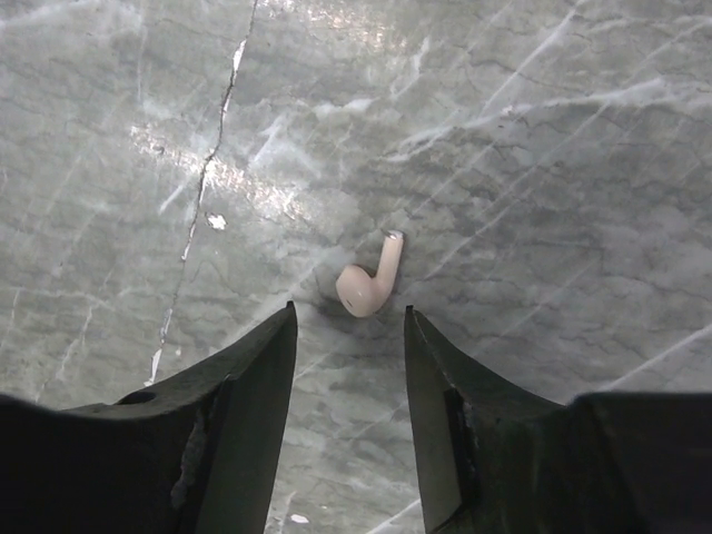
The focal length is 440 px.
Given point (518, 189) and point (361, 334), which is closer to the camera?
point (518, 189)

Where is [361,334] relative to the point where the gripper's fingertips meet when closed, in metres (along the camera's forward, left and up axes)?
(0.016, -0.004, -0.008)

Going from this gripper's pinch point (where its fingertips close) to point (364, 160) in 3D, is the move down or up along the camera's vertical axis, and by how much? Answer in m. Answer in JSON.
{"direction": "up", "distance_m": 0.052}

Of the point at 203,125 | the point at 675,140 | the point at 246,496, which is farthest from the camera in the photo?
the point at 203,125

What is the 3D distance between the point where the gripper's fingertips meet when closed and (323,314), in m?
0.018

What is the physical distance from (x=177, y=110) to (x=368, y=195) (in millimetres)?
71

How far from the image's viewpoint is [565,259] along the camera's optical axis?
143mm

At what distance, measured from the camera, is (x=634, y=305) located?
0.145 m

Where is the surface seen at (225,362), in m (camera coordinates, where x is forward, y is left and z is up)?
(0.097, 0.031, -0.022)

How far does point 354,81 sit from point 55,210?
0.416ft

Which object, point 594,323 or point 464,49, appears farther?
point 594,323

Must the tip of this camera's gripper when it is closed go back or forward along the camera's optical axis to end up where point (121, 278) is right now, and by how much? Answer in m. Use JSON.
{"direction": "forward", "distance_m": 0.025}

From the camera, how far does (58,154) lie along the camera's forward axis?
16.0cm

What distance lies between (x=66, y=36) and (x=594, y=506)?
0.188m

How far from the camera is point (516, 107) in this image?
0.131m

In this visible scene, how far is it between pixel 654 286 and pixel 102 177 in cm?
19.6

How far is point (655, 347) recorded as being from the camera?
5.83 inches

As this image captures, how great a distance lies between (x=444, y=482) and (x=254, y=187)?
11.6 cm

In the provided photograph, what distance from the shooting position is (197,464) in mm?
63

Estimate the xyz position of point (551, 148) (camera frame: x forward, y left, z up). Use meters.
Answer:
(0.133, -0.057, 0.035)

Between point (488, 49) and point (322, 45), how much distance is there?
0.164ft

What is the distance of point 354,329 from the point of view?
0.165m

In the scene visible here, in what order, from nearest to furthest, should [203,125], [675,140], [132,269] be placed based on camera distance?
1. [675,140]
2. [203,125]
3. [132,269]

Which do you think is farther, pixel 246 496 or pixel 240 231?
pixel 240 231

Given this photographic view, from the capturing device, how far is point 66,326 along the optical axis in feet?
0.613

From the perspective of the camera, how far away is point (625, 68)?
123mm

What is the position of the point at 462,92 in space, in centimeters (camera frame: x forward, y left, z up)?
(13.2, -3.0, 5.2)
